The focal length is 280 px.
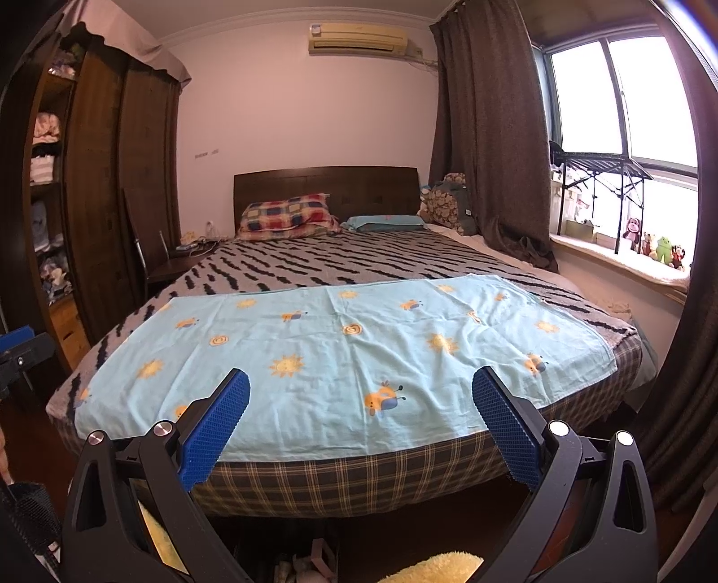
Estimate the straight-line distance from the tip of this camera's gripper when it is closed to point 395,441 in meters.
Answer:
0.248

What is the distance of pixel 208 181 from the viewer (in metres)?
1.870

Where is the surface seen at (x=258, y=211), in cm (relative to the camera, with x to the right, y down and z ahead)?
(-68.1, -57.1, 174.8)

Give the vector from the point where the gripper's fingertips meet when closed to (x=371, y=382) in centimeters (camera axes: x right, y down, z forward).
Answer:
(1.9, 9.2, 26.7)

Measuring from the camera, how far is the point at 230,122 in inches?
68.29

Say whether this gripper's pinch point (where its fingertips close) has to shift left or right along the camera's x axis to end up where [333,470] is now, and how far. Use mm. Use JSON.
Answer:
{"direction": "left", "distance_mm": 33}

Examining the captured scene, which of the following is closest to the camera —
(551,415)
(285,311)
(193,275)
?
(551,415)

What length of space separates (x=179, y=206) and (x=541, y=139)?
255.9cm

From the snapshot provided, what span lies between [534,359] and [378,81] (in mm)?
2345

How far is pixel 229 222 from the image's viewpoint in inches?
78.61

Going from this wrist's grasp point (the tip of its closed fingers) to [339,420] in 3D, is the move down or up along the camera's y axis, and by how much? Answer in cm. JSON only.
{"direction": "down", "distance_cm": 12.7}

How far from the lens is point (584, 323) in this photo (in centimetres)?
51.0

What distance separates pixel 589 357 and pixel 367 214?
1.888 meters

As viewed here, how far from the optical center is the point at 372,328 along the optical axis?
0.557 m

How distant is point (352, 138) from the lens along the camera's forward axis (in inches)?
76.81

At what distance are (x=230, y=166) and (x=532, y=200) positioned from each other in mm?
2096

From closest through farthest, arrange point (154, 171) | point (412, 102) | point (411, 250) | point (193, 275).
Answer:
point (193, 275)
point (411, 250)
point (154, 171)
point (412, 102)

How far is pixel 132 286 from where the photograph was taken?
50.88 inches

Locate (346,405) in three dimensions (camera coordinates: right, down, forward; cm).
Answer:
(-1.5, 15.0, 35.9)

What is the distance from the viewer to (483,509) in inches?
21.00

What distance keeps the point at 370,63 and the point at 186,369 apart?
2488 millimetres

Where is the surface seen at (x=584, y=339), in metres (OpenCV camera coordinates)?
(0.496, 0.097, 0.448)

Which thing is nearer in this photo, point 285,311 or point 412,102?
point 285,311

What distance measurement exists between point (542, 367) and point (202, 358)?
0.624m

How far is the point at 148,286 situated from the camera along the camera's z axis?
1355 mm

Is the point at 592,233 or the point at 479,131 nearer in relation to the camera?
the point at 592,233

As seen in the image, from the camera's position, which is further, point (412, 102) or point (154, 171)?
point (412, 102)
